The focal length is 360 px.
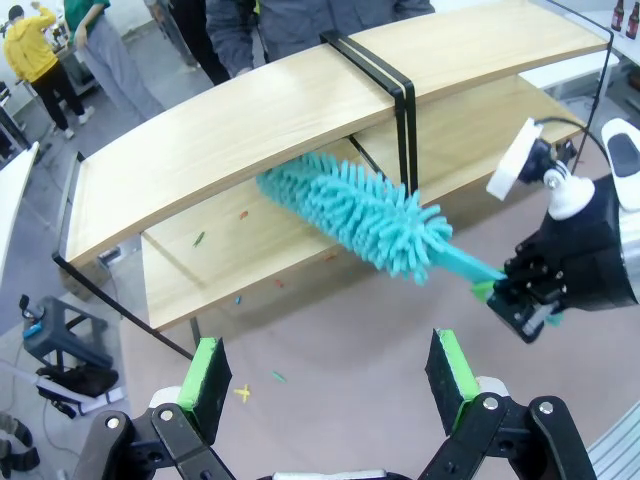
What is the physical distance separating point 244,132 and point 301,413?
0.417 m

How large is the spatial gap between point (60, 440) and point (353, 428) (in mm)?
1823

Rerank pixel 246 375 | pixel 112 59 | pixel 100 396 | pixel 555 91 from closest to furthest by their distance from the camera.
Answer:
pixel 246 375 → pixel 555 91 → pixel 100 396 → pixel 112 59

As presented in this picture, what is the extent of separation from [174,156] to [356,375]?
411 mm

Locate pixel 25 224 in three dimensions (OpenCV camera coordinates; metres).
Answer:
(-2.590, -0.186, 2.438)

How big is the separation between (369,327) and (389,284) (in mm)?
85

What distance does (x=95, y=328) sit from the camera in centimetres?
166.3

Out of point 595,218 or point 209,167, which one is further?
point 209,167

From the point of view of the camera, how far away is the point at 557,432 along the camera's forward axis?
0.246ft

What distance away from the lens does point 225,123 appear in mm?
397

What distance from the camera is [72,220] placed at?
0.374 m

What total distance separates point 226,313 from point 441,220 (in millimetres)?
450

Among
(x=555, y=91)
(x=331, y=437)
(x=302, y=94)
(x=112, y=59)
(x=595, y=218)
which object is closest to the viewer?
(x=595, y=218)

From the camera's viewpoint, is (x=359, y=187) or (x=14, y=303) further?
(x=14, y=303)

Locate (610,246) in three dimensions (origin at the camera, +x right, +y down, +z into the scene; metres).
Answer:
(0.180, 0.001, 0.174)

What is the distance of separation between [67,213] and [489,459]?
0.664 metres

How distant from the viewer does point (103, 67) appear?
5.458 feet

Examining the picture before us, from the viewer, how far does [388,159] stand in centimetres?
56.0

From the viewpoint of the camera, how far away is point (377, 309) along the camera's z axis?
0.596 metres

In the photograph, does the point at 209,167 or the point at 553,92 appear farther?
the point at 553,92

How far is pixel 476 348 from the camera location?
0.522 metres

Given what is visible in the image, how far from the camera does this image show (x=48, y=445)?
52.81 inches

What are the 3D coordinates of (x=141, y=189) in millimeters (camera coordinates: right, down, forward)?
(-198, -62, 366)
